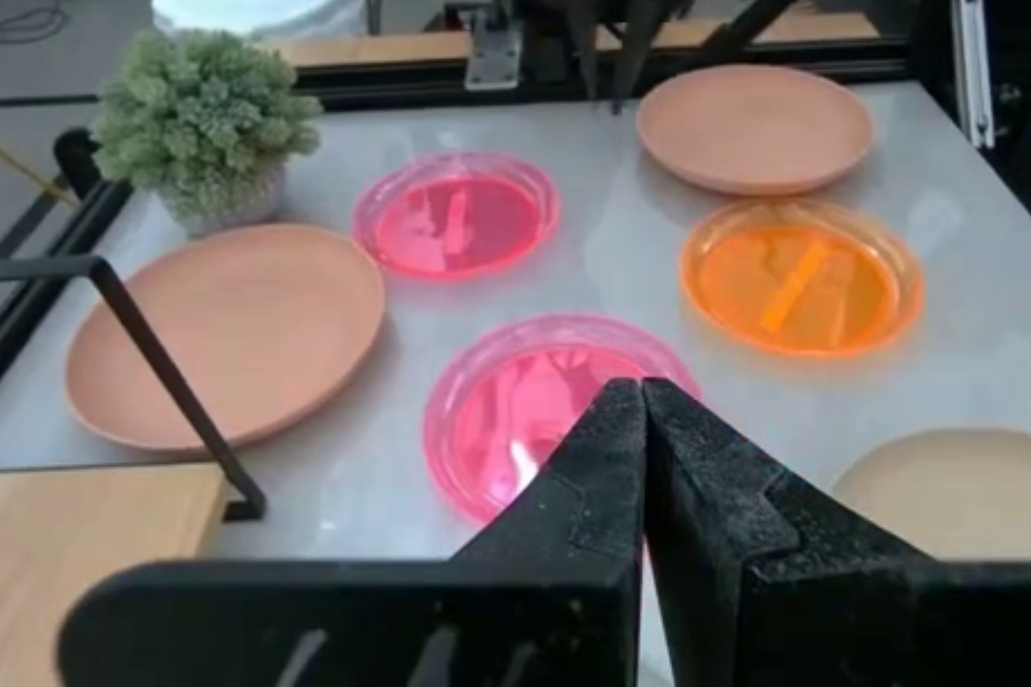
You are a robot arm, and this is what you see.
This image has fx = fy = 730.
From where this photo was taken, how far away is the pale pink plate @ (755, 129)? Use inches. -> 25.7 in
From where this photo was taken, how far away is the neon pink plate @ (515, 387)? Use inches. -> 17.6 in
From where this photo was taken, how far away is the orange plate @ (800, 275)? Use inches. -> 20.0 in
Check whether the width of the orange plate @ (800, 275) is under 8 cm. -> nope
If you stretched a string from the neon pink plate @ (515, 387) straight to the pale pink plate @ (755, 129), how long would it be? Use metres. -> 0.352 m
